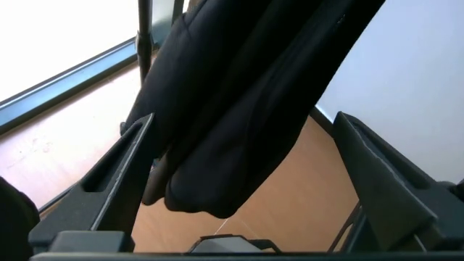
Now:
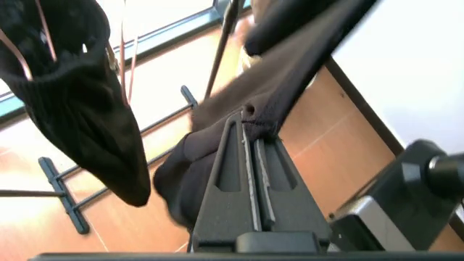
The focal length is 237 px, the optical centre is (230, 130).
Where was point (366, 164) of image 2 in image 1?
[330, 174]
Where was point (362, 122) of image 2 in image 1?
[318, 130]
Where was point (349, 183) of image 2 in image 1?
[317, 196]
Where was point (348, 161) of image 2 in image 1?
[312, 173]
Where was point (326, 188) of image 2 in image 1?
[295, 208]
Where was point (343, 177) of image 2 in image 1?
[310, 192]
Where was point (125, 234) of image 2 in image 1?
out of view
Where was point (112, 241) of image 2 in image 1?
out of view
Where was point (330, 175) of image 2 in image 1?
[297, 193]
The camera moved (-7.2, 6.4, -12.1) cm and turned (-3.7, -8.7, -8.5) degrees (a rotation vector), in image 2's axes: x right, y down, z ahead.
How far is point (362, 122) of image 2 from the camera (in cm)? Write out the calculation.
Same point in image 1: (318, 130)
Lens distortion: small
Without the rotation = (318, 130) rotated by (3.7, 8.7, 8.5) degrees = (362, 131)
Disparity in y = 131 - 122 = 9 px, too small to triangulate
Depth by eye: about 152.9 cm
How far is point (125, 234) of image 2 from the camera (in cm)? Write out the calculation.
Same point in image 1: out of view, so can't triangulate
Depth by eye: about 105.7 cm
